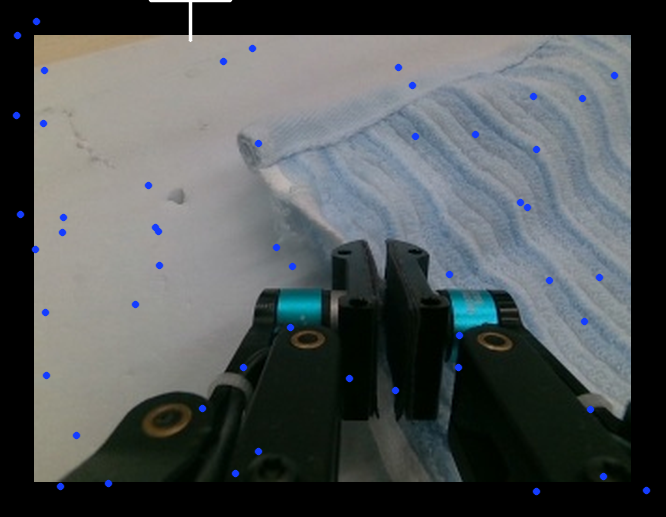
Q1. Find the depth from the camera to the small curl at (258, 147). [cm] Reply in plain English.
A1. The small curl at (258, 147) has a depth from the camera of 12.5 cm.

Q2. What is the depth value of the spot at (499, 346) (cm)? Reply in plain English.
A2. The spot at (499, 346) lies at roughly 6.8 cm from the camera.

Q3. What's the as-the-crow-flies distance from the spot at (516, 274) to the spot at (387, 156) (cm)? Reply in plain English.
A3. The distance of the spot at (516, 274) from the spot at (387, 156) is about 5.4 cm.

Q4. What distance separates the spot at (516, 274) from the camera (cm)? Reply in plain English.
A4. The camera is separated from the spot at (516, 274) by 10.7 cm.

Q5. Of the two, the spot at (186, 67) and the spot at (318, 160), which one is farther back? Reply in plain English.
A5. For the spot at (186, 67) versus the spot at (318, 160), the deeper object is the spot at (186, 67).

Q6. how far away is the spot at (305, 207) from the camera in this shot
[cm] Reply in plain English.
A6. The spot at (305, 207) sits 10.9 cm from the camera.

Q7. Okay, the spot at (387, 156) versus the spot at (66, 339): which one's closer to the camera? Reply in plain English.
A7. In the comparison between the spot at (387, 156) and the spot at (66, 339), the closer to the camera is the spot at (66, 339).

